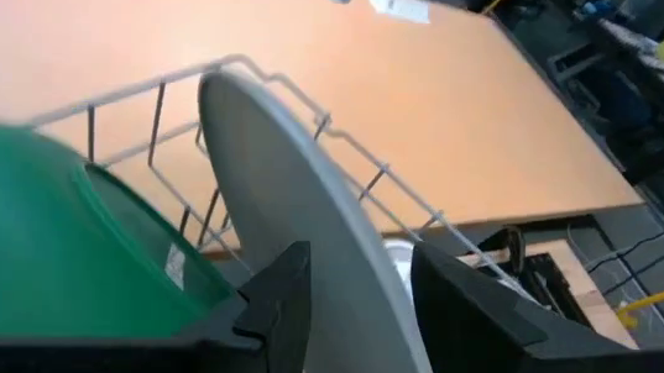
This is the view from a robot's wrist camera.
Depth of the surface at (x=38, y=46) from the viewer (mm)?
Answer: 476 millimeters
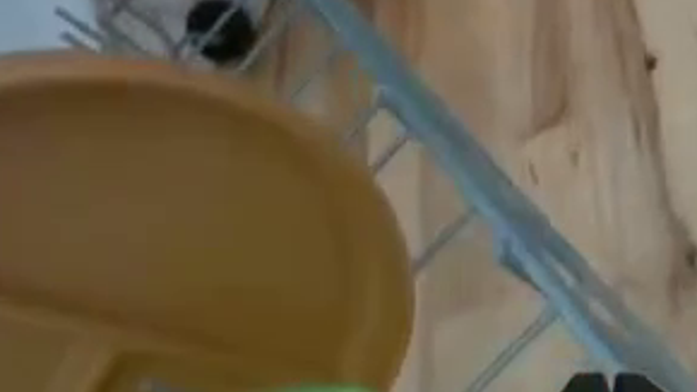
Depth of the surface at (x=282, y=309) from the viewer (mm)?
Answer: 249 millimeters
